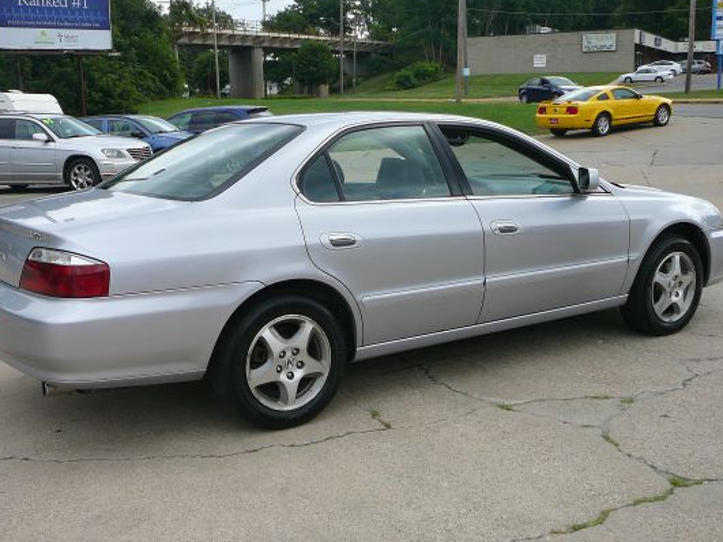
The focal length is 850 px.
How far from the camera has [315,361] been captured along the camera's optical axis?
14.3 feet

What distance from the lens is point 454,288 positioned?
4777 millimetres

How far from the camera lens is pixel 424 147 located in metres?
4.97

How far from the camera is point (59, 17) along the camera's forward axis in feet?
114

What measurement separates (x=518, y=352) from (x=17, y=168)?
14314mm

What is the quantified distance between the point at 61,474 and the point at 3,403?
119 cm

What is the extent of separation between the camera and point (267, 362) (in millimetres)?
4186

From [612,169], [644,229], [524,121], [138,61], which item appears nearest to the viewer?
[644,229]

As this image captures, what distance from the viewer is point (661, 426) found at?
431 centimetres

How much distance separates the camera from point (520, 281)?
5060 millimetres

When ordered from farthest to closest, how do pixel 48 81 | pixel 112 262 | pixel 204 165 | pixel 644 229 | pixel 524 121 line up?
pixel 48 81, pixel 524 121, pixel 644 229, pixel 204 165, pixel 112 262

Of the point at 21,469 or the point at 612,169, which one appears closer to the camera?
the point at 21,469

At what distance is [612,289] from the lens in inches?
220

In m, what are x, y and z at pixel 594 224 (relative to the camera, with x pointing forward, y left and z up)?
(5.43, -1.48, 0.30)

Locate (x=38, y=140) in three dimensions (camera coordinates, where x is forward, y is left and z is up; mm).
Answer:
(16996, 6519, 2627)

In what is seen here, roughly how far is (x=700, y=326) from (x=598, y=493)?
300 centimetres

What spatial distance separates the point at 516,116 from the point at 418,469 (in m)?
29.6

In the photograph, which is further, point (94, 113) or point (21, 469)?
point (94, 113)

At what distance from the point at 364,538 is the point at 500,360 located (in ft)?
7.88

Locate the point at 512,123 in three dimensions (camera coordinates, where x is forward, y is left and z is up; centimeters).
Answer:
(2999, -529, 518)

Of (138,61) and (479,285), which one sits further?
(138,61)

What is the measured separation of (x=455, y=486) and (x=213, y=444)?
1242 mm

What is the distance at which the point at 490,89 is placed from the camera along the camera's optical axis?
6652cm
